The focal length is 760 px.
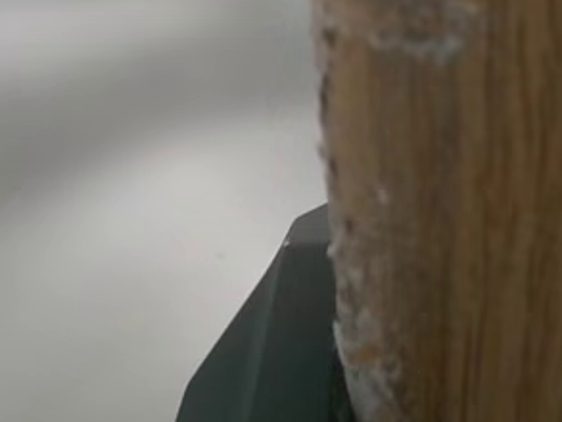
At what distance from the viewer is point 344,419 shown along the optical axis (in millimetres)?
62

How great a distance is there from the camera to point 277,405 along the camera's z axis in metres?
0.062

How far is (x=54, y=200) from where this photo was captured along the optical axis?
190mm

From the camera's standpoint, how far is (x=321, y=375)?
0.208ft

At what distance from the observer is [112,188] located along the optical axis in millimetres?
202

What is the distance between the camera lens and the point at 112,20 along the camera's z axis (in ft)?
0.714

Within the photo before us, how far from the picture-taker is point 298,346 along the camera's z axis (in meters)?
0.067

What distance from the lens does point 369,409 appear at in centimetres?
6.1

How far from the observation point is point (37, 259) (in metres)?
0.183
